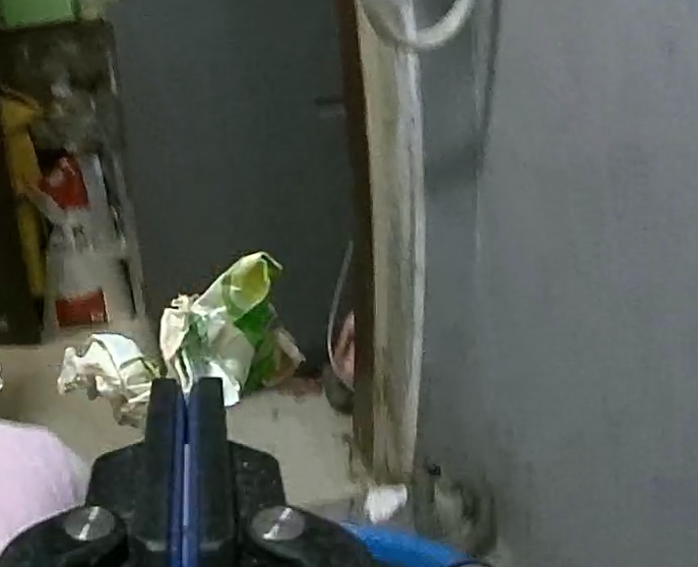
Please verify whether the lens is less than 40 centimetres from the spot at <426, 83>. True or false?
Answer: False
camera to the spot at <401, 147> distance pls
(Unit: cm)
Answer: 83 centimetres
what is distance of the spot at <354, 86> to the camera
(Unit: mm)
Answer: 875 millimetres
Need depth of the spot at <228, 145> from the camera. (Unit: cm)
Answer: 111 centimetres
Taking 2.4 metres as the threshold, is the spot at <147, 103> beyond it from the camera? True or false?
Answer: False
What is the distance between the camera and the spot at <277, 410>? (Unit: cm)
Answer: 127 centimetres
